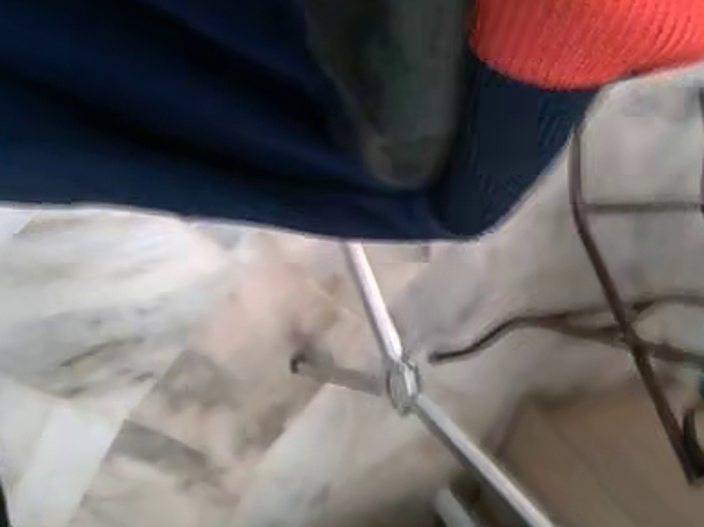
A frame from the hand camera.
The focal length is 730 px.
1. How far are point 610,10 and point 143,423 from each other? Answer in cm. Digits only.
115.4
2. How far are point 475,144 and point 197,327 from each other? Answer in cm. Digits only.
103.0
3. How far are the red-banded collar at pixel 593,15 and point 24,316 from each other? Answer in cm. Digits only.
98.3
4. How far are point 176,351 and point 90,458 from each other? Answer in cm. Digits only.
21.1
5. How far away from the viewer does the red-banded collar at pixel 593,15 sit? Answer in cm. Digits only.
6.6
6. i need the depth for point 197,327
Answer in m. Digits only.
1.081
